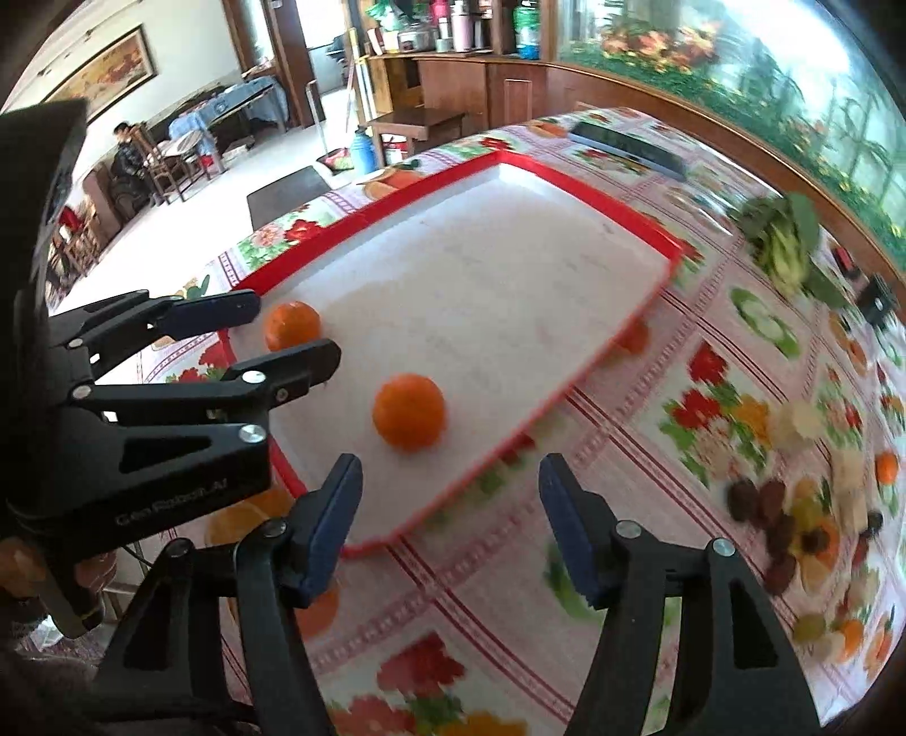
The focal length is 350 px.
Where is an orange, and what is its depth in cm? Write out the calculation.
Position in the image: (410, 410)
Edges: (409, 373), (409, 451)
Span in pixels = 451 - 373 = 78 px
Real span ≈ 3.6 cm
Depth = focal length · real span / span in pixels = 350 · 3.6 / 78 = 16.2 cm
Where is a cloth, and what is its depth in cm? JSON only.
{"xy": [473, 594], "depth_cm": 13.8}
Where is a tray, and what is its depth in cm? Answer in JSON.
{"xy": [495, 277], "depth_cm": 23.3}
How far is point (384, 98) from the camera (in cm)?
153.0
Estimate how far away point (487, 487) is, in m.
0.165
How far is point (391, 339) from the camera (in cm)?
21.0
